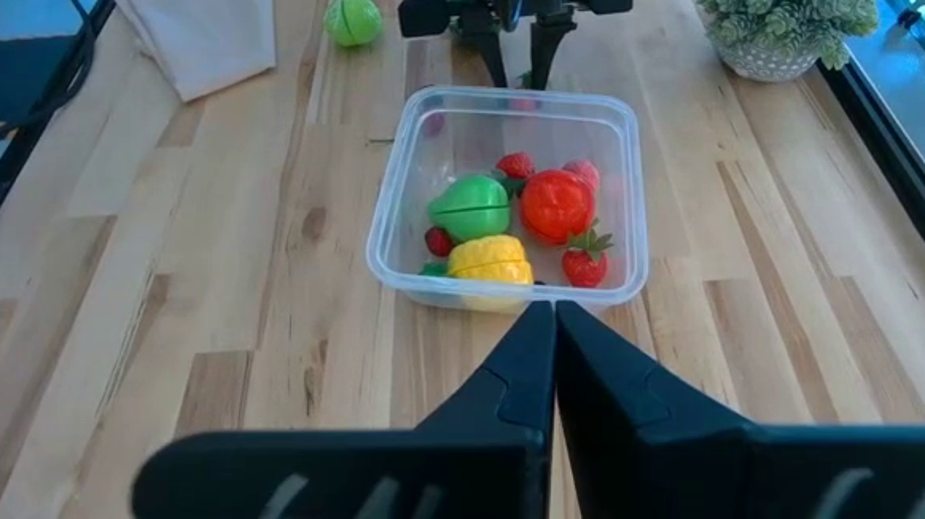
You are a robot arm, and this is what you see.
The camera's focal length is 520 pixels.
If I'm looking through this camera, how far away is the strawberry at (586, 263)?
a: 360 mm
b: 1015 mm
c: 509 mm
d: 719 mm
-> a
Judging by the image, how wide do you think the red tomato at (558, 199) is?
a: 84 mm
b: 55 mm
c: 36 mm
-> b
What's the camera depth reading for the container at (465, 126)?
a: 262 mm
b: 109 mm
c: 169 mm
d: 406 mm
-> d
